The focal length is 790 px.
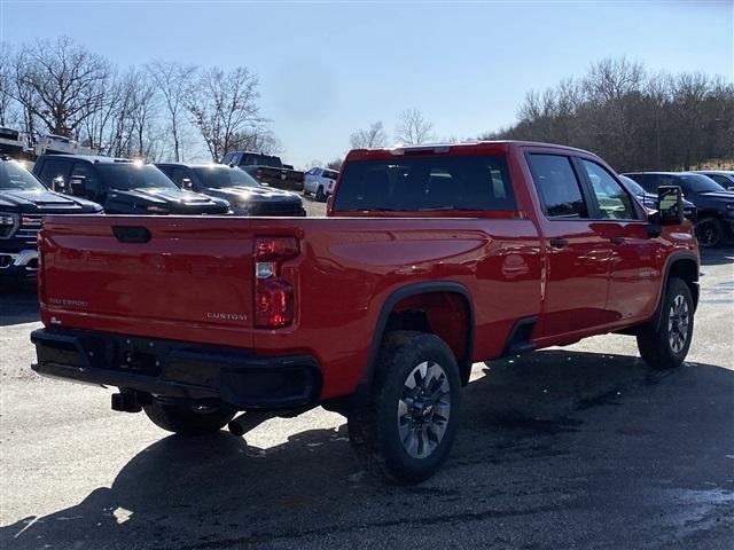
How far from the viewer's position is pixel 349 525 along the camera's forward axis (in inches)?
152

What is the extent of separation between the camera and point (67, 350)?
4.24m

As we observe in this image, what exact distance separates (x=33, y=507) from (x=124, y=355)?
949 mm

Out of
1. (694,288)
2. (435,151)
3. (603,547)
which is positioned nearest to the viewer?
(603,547)

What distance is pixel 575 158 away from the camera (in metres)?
6.11

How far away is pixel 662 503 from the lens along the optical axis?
4137 millimetres

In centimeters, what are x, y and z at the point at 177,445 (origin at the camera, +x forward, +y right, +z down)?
(512, -122, 110)

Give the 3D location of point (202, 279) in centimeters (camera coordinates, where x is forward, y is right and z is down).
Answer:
(373, -77, 2)

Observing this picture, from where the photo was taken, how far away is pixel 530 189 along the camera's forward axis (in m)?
5.42

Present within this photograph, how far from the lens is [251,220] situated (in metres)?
3.61

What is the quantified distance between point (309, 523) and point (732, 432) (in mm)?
3081

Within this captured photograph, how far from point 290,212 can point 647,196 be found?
7.85 metres

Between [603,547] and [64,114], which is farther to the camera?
[64,114]

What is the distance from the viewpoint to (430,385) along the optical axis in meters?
4.45

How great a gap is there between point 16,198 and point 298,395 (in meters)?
7.99

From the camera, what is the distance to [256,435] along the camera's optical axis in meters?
5.33

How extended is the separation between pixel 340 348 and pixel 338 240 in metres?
0.53

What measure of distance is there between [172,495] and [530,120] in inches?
2425

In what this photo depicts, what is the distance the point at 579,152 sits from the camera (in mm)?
6203

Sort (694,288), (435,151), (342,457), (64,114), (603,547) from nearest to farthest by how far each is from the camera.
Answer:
1. (603,547)
2. (342,457)
3. (435,151)
4. (694,288)
5. (64,114)

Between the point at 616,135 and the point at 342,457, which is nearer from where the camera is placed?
the point at 342,457

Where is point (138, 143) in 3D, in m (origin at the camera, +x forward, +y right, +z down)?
(50.72, -14.60, -8.38)
